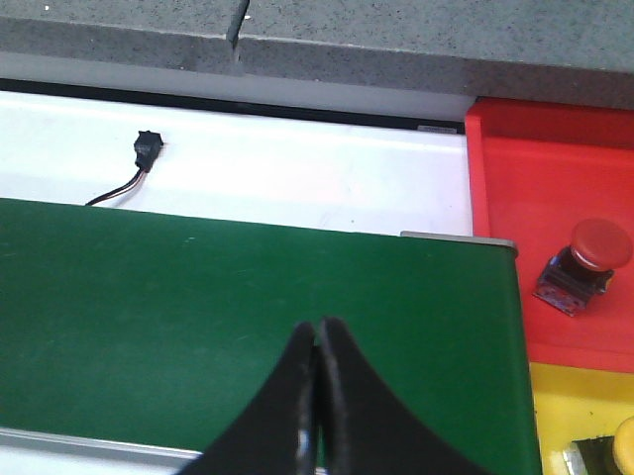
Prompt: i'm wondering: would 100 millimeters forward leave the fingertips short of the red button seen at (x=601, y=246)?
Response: yes

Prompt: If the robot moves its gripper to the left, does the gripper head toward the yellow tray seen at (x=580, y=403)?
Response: no

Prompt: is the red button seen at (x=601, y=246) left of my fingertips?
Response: no

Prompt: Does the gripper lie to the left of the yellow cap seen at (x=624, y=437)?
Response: yes

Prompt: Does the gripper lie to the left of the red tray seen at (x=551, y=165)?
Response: yes

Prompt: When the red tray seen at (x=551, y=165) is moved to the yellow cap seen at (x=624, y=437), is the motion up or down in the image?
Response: down

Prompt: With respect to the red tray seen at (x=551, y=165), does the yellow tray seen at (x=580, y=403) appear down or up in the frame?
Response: down

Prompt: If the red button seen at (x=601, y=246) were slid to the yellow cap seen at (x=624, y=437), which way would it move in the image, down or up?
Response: down

